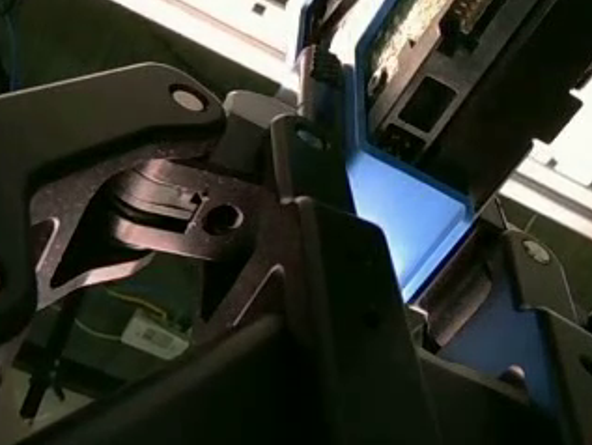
Let me know the depth of the spot at pixel (553,313).
A: 11 centimeters B: 30 centimeters C: 18 centimeters D: 50 centimeters
A
Estimate how far the spot at pixel (45,434) lies from the spot at pixel (197,111) in the physical scene.
A: 3 centimeters B: 2 centimeters C: 10 centimeters D: 6 centimeters
D
depth of the spot at pixel (219,60)
A: 244 centimeters B: 78 centimeters C: 138 centimeters D: 431 centimeters
C
Is the spot at pixel (45,434) located more distant from the camera compared to the spot at pixel (197,111)?
A: No B: Yes
A
What's the 3D distance the spot at pixel (219,60) to the spot at pixel (553,313)?
A: 53 centimeters B: 83 centimeters C: 210 centimeters D: 132 centimeters
D
Distance, the spot at pixel (430,260) to the spot at pixel (563,315)?
A: 3 centimeters B: 11 centimeters C: 6 centimeters
A
What depth would a depth sensor at the camera report for the spot at pixel (17,425)?
A: 27 centimeters B: 7 centimeters C: 14 centimeters
B
